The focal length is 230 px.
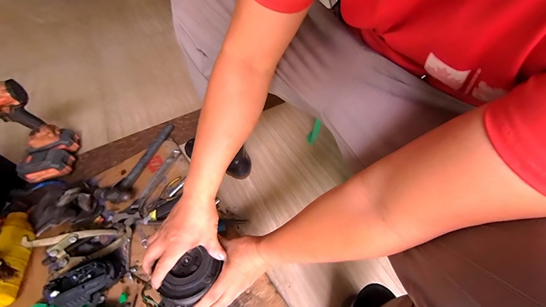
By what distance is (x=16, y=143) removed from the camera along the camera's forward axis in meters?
0.940

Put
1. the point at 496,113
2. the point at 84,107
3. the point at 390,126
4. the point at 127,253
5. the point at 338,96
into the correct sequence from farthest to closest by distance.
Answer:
the point at 84,107, the point at 127,253, the point at 338,96, the point at 390,126, the point at 496,113

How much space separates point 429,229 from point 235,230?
514mm

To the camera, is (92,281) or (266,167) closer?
(92,281)

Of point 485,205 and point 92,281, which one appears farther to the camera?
point 92,281

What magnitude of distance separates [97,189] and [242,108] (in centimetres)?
59.9

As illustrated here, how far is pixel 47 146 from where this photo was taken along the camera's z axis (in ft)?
2.540

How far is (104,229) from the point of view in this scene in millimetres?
595

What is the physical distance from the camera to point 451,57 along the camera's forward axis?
20.0 centimetres

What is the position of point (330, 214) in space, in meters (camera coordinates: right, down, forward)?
(0.069, 0.073, 0.277)

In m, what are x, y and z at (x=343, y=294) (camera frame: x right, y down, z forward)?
(0.163, 0.327, 0.537)

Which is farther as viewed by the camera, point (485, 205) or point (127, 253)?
point (127, 253)

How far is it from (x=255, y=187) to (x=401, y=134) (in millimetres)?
492

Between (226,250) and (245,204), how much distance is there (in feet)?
0.873

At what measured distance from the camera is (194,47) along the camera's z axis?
19.18 inches

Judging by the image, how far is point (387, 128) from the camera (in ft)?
1.011

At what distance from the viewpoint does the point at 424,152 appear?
0.192 m

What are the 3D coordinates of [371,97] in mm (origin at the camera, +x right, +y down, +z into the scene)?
(139, -79, 329)

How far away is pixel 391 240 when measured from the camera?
221mm

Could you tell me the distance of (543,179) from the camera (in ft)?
0.436

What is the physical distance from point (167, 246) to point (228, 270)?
113mm

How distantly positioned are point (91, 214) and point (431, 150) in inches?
32.63

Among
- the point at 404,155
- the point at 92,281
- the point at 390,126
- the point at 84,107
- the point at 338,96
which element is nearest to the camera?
the point at 404,155
